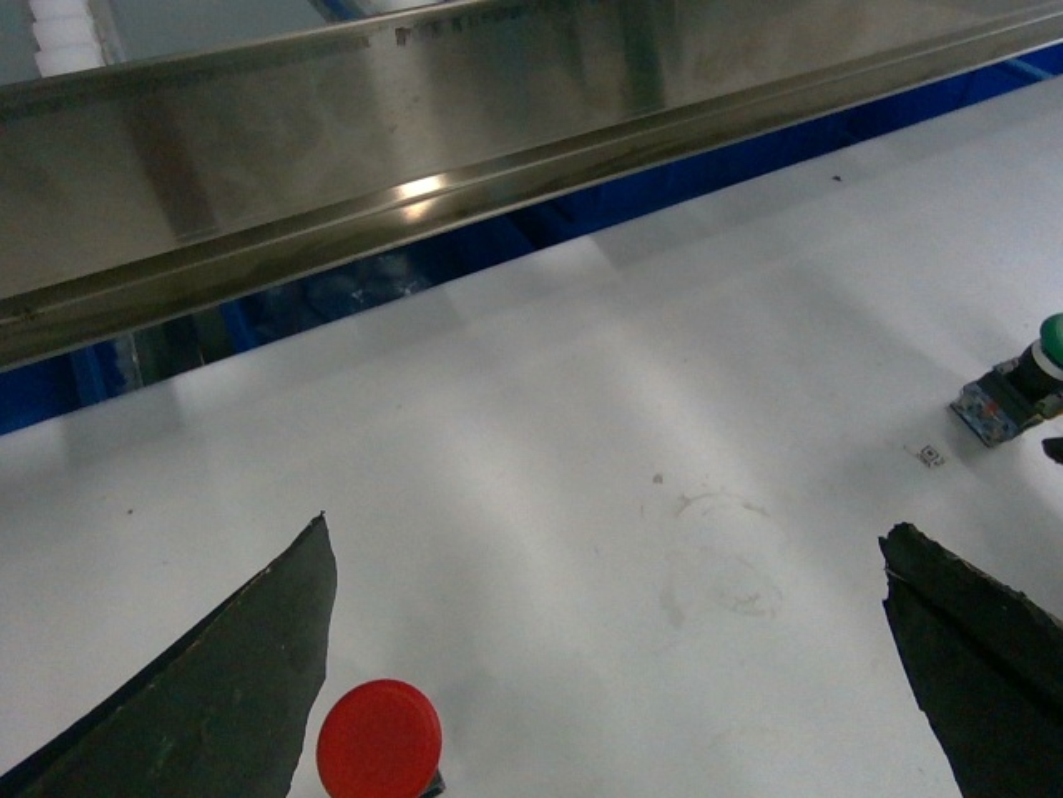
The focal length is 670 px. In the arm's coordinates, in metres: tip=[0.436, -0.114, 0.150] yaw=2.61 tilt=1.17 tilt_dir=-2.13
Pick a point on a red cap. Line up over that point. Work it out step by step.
Red cap: at (382, 735)
Spot straight below the gripper: (543, 773)
Error right in the picture ≈ -0.053 m
Error up in the picture ≈ 0.000 m
Picture right, in the arm's axes = (cos(yaw), sin(yaw)) = (cos(2.61), sin(2.61)) = (-0.862, 0.507)
Picture up, in the arm's axes = (-sin(yaw), cos(yaw)) = (-0.507, -0.862)
Move = error right × picture right + error up × picture up = -0.053 × (-0.862, 0.507) + 0.000 × (-0.507, -0.862) = (0.046, -0.027) m
Target = tip + move = (0.436, -0.114) + (0.046, -0.027) = (0.482, -0.141) m
Distance to move = √(0.046² + (-0.027)²) = 0.053 m
Lined up before moving (within 0.02 m)? 0.053 ≥ 0.02, so no
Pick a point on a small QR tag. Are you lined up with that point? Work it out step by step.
Small QR tag: at (932, 458)
Spot straight below the gripper: (543, 773)
Error right in the picture ≈ 0.218 m
Error up in the picture ≈ 0.152 m
Picture right, in the arm's axes = (cos(yaw), sin(yaw)) = (cos(2.61), sin(2.61)) = (-0.862, 0.507)
Picture up, in the arm's axes = (-sin(yaw), cos(yaw)) = (-0.507, -0.862)
Move = error right × picture right + error up × picture up = 0.218 × (-0.862, 0.507) + 0.152 × (-0.507, -0.862) = (-0.265, -0.020) m
Target = tip + move = (0.436, -0.114) + (-0.265, -0.020) = (0.171, -0.134) m
Distance to move = √((-0.265)² + (-0.020)²) = 0.266 m
Lined up (within 0.02 m)? 0.266 ≥ 0.02, so no
